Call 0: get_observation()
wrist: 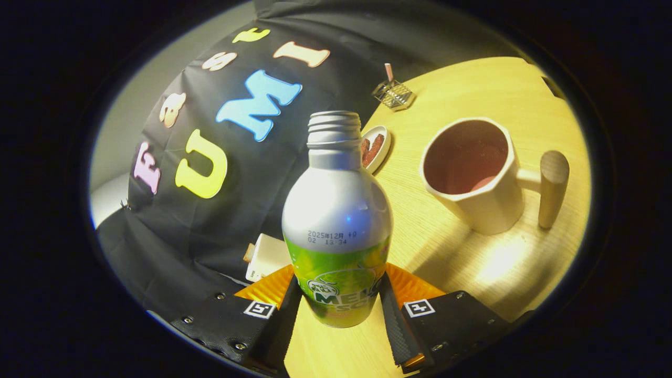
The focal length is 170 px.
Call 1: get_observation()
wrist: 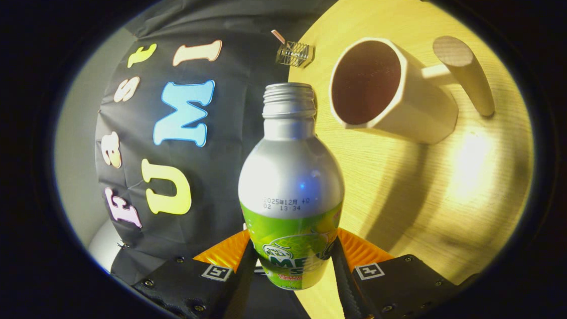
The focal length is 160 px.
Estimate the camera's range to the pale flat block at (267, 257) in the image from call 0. 44.8 cm
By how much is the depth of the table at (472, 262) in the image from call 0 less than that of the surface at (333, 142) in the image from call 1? 19.9 cm
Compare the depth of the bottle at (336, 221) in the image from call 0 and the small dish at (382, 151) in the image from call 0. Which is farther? The small dish
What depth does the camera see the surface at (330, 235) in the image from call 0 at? 7.7 cm
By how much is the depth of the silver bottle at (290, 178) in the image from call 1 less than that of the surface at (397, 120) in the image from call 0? 42.0 cm
